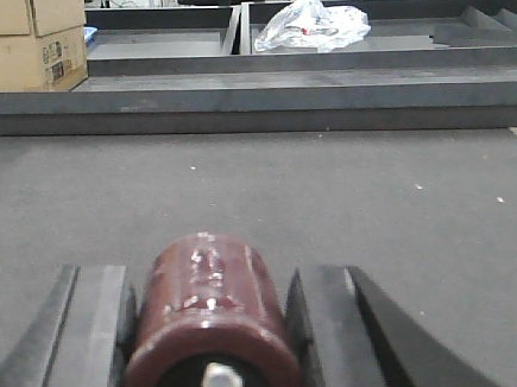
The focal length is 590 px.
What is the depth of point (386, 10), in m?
1.646
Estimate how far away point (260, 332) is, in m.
0.091
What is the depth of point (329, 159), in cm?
81.7
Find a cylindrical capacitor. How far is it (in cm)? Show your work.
Position in the image: (210, 347)
Endpoints: (134, 343), (290, 343)
Span in pixels = 290 - 134 = 156 px
Real span: about 2.5 cm
Distance from the camera = focal length * real span / span in pixels = 590 * 2.5 / 156 = 9.5 cm
